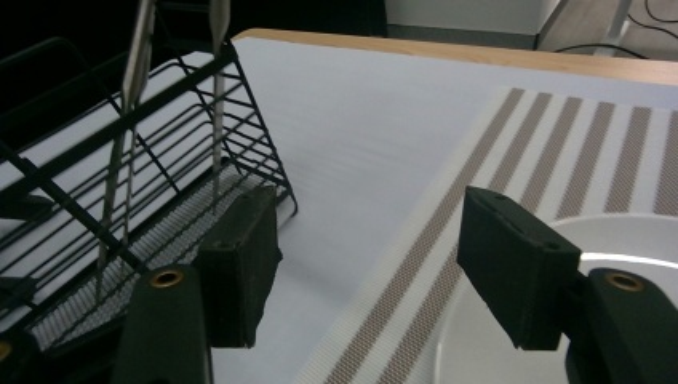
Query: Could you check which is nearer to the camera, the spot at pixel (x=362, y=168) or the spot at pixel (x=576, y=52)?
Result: The spot at pixel (x=362, y=168).
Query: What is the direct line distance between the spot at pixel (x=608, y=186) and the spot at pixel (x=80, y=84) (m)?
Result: Around 0.327 m.
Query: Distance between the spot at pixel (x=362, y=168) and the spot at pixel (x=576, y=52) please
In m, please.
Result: Around 1.684 m.
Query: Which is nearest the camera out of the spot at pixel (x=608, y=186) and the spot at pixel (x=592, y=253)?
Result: The spot at pixel (x=592, y=253).
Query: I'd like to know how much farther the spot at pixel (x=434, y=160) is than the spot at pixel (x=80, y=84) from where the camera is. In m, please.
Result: Around 0.082 m.
